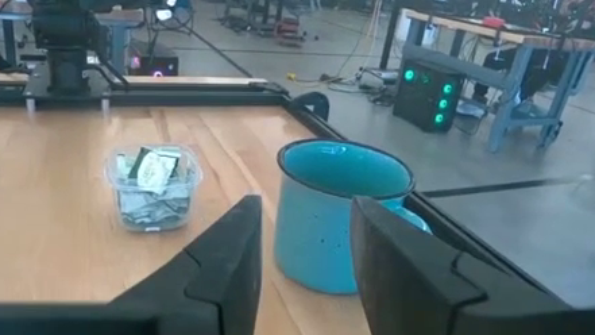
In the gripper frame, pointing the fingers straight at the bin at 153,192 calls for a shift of 10.7 cm to the left and 11.5 cm down.
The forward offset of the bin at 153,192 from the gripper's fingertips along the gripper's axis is 25.8 cm.
